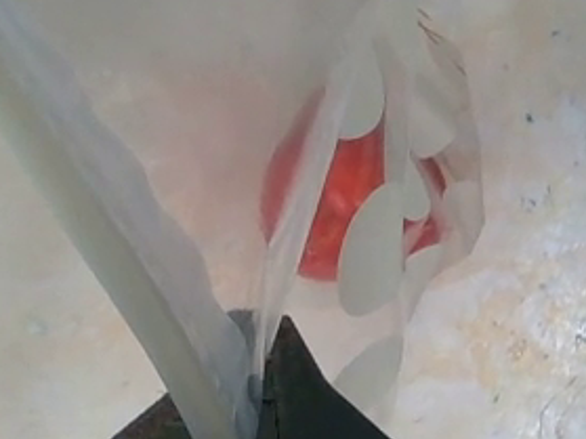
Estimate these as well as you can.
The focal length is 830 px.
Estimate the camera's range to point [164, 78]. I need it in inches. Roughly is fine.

~15 inches

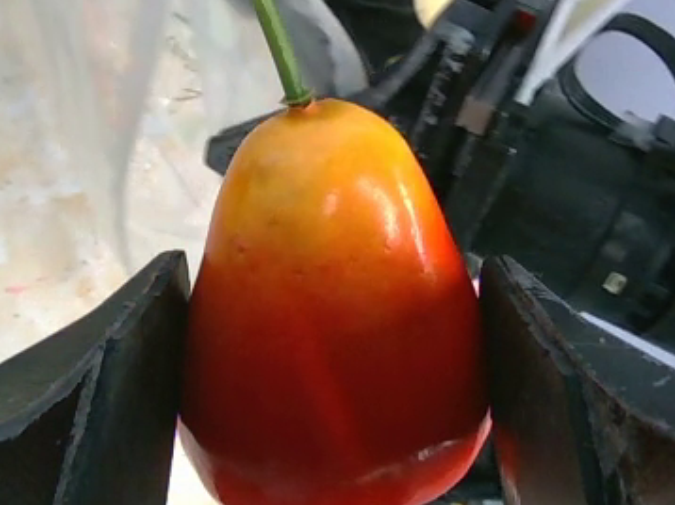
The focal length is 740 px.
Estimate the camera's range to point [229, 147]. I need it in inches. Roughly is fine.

~10 inches

